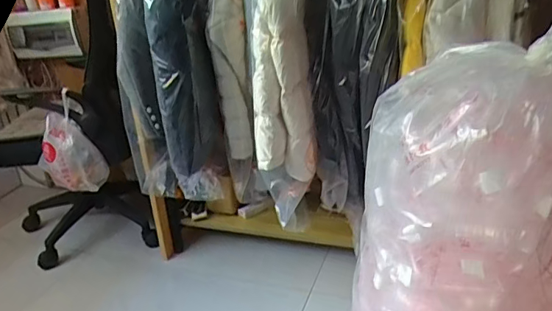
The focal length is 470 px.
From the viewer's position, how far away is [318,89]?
3.785 ft

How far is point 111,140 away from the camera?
1804 mm

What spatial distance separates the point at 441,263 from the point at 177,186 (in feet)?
2.927

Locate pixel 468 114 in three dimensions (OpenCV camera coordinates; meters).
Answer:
(0.274, -0.058, 0.676)

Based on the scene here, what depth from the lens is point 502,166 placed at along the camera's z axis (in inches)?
25.33

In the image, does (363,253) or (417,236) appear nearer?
(417,236)

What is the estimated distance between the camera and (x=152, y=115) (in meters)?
1.355

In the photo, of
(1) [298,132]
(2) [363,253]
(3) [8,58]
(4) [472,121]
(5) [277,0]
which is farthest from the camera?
(3) [8,58]

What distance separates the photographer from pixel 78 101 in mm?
1456

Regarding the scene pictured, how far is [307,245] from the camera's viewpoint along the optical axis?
1.611 metres

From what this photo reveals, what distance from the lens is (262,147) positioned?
1.209 meters

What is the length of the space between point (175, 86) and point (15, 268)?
99.2 cm

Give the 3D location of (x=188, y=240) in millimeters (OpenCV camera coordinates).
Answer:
(-316, 308, 1716)

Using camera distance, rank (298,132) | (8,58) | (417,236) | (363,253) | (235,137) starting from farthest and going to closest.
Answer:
(8,58), (235,137), (298,132), (363,253), (417,236)

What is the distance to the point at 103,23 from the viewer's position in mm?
1353

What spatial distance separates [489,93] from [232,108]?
2.492 feet

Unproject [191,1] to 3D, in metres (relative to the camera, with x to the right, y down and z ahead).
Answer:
(-0.211, -0.385, 1.185)

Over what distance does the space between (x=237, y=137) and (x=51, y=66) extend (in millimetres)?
1121

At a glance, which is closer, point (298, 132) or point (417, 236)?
point (417, 236)

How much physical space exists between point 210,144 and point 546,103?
0.893 m

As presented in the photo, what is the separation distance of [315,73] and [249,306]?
86.6 centimetres

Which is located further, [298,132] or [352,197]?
[352,197]

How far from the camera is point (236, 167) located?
1.414 metres
